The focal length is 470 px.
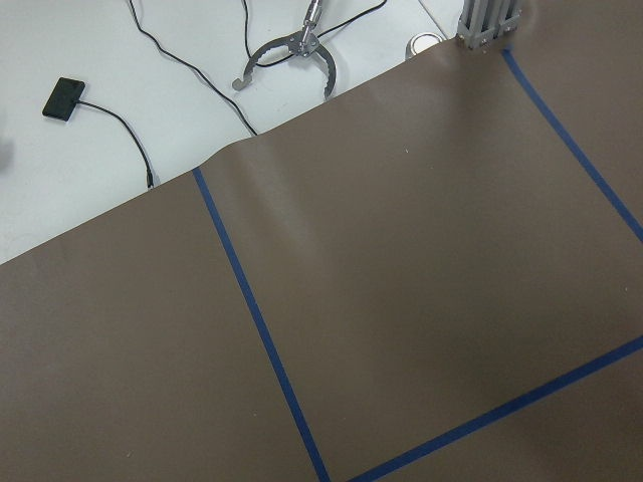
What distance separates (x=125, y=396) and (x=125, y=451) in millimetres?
57

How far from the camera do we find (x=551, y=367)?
0.458 m

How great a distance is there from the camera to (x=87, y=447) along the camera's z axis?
0.506m

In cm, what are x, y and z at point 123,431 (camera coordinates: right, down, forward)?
(-21.5, 20.5, 50.5)

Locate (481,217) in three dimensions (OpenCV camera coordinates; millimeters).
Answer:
(176, -28, 512)

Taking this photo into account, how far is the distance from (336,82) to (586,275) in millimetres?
444

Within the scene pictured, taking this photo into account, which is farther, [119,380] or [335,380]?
[119,380]

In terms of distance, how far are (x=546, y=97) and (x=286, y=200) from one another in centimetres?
32.4

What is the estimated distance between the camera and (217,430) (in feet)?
1.607

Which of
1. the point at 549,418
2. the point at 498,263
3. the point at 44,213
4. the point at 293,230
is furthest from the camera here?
the point at 44,213

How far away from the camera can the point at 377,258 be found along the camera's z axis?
0.517 m

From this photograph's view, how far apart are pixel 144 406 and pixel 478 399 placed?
35.3cm

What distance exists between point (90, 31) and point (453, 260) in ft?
2.457

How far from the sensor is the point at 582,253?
0.484 m

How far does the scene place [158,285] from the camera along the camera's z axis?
0.548 meters

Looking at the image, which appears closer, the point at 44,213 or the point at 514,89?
the point at 514,89

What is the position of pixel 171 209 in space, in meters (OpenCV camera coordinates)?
(-0.185, -0.042, 0.575)

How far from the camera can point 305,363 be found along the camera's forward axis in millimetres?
496

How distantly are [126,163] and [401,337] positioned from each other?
0.509 metres

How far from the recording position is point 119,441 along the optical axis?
503 millimetres

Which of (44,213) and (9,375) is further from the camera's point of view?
(44,213)

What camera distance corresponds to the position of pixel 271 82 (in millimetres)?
733

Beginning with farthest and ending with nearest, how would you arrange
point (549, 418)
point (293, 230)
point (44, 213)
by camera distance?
point (44, 213) → point (293, 230) → point (549, 418)
